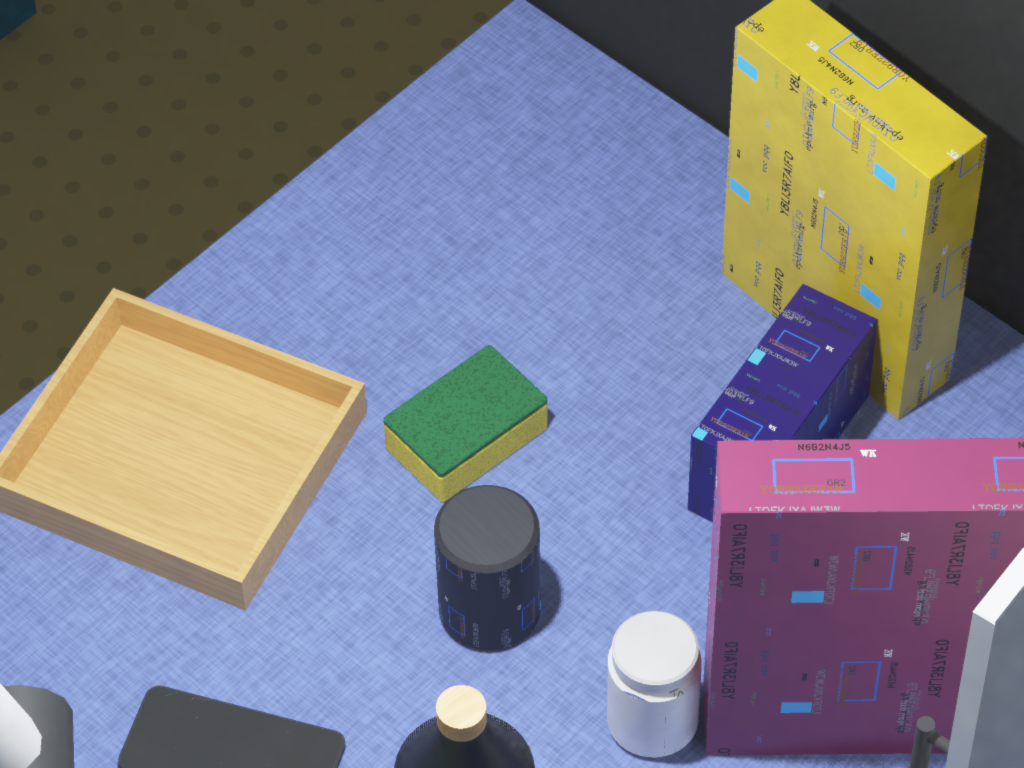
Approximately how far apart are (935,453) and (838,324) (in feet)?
1.101

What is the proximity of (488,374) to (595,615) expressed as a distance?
0.207 m

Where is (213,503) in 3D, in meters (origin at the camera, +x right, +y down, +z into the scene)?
(-0.221, 0.088, 2.491)

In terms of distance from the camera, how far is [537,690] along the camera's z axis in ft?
7.857

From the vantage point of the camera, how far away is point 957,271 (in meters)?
2.433

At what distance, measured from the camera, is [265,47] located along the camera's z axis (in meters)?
3.893

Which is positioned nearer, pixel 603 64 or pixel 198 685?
pixel 198 685

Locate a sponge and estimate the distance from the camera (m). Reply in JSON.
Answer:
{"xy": [465, 423], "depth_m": 2.486}

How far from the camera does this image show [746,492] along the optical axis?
6.970 ft

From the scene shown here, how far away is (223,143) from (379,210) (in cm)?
117.9

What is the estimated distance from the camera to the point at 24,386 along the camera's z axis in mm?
3610

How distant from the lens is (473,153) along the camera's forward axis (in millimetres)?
2691

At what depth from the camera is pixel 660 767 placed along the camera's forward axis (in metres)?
2.356

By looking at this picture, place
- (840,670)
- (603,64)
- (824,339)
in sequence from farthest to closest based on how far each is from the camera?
1. (603,64)
2. (824,339)
3. (840,670)

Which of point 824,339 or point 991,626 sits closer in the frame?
point 991,626

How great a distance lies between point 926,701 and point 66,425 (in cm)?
68.7

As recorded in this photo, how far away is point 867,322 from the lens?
8.082 feet

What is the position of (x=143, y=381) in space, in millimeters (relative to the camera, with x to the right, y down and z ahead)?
(-280, -2, 2558)

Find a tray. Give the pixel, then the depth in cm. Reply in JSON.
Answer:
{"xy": [178, 447], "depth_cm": 252.1}
